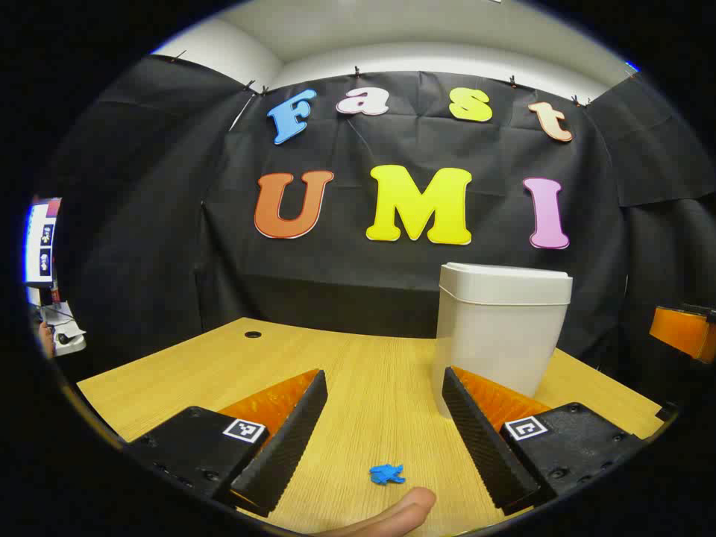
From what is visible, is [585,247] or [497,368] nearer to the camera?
[497,368]

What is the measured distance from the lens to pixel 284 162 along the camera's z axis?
0.790 meters

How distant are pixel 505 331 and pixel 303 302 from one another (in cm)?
61.8

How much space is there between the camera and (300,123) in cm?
78.3

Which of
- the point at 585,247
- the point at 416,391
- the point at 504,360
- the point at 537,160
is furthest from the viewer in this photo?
the point at 537,160

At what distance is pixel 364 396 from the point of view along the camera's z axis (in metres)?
0.371

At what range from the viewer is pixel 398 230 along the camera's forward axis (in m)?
0.715

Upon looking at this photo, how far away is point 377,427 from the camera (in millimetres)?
278

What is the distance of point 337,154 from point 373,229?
351 millimetres

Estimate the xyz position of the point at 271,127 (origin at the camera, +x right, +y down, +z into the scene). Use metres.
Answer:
(-0.397, -0.679, 0.810)

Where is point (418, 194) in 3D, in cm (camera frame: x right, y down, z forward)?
(18.5, -27.0, 70.7)

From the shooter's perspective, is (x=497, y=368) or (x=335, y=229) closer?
(x=497, y=368)

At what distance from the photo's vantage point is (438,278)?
68.7 centimetres

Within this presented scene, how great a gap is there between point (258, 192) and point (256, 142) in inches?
10.84

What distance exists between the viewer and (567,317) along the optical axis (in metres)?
0.563

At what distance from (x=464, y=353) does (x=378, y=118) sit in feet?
2.994

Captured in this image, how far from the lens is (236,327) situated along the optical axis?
693mm
